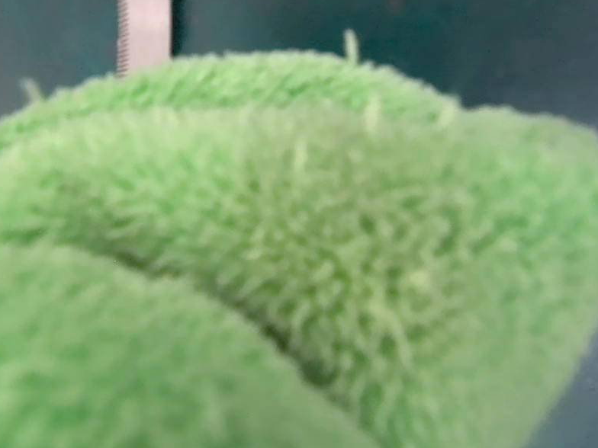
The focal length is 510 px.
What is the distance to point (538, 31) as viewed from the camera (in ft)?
0.395

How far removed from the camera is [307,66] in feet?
0.249

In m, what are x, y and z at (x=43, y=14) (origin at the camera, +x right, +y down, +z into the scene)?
(-0.073, -0.056, 0.133)

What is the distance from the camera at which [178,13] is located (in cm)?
12.9

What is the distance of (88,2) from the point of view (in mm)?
131

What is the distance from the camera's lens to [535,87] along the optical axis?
125 mm

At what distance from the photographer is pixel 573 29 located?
12.0 cm

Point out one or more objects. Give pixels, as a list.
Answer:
- light-green rag [191,317]

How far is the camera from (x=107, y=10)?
0.131 metres

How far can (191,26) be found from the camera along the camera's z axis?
5.12 inches

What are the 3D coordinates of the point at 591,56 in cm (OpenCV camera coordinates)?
(6.3, -3.5, 12.2)
